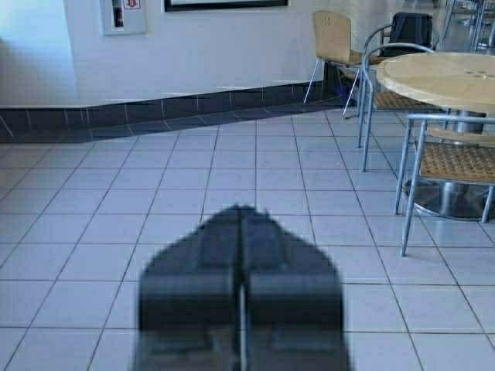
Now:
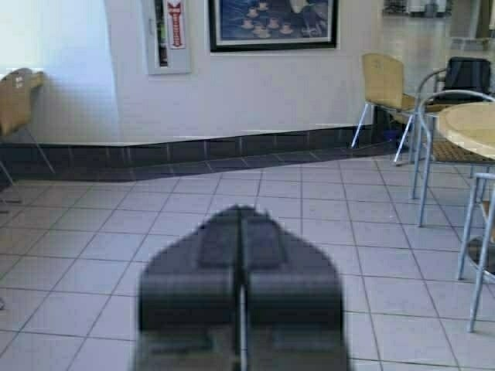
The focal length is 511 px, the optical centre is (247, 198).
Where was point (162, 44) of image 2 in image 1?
[117, 5]
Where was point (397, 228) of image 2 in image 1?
[343, 173]
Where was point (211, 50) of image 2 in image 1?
[166, 10]
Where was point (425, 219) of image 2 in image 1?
[369, 164]
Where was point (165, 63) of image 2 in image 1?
[121, 24]
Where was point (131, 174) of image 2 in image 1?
[92, 134]
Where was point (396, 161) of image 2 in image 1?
[344, 115]
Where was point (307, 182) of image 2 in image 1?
[261, 136]
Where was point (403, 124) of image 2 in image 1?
[352, 80]
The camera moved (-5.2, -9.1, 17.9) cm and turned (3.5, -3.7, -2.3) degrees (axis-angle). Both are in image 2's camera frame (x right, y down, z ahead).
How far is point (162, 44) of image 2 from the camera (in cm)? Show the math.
In image 1: (117, 5)
Lens distortion: small
Without the rotation = (117, 5) rotated by (-3.5, 3.7, 2.3) degrees = (161, 38)
Disparity in y = 38 − 44 = -6 px, too small to triangulate
Depth by eye ≈ 310.2 cm
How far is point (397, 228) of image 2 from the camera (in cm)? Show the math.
In image 1: (343, 173)
Lens distortion: small
Without the rotation = (343, 173) rotated by (-3.5, 3.7, 2.3) degrees = (378, 209)
Disparity in x = 378 − 397 = -19 px
Pixels from centre = 378 − 247 = 131 px
Depth = (focal length × move right − pixels from centre × move ahead) ÷ disparity = (511 × (-5.2) − 131 × 17.9) ÷ (-19) = (-2657.2 − 2344.9) ÷ (-19) = -5002.1 ÷ (-19) = 263.3 cm
